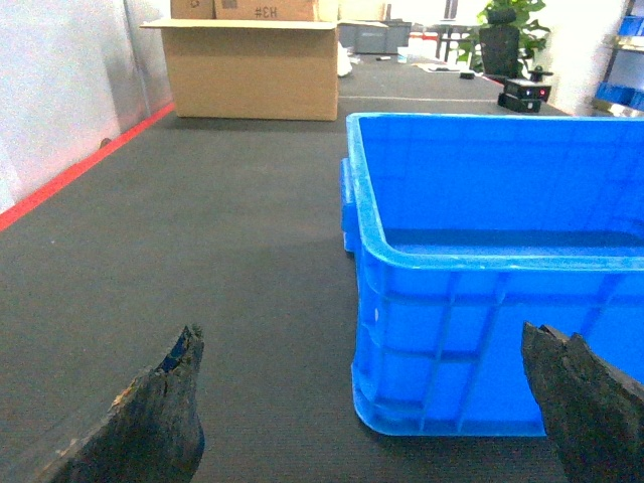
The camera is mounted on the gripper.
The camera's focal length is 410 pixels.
<question>How far does pixel column 325, row 157 lie from the point of view of this shot?
1: 19.7cm 2: 9.2cm 3: 41.9cm 4: 89.2cm</question>
<answer>4: 89.2cm</answer>
<question>For this image, determine the depth of pixel column 595, row 266.
1: 224.6cm 2: 103.8cm 3: 48.0cm 4: 22.2cm</question>
<answer>4: 22.2cm</answer>
<question>what is distance of pixel column 330, row 48 to the camera
1: 164.3cm 2: 103.8cm</question>
<answer>2: 103.8cm</answer>
<question>Depth reading at pixel column 176, row 86?
1: 182.5cm 2: 305.6cm 3: 109.0cm 4: 65.1cm</question>
<answer>3: 109.0cm</answer>
<question>Find the depth of pixel column 214, row 341.
1: 40.3cm 2: 82.0cm</question>
<answer>1: 40.3cm</answer>
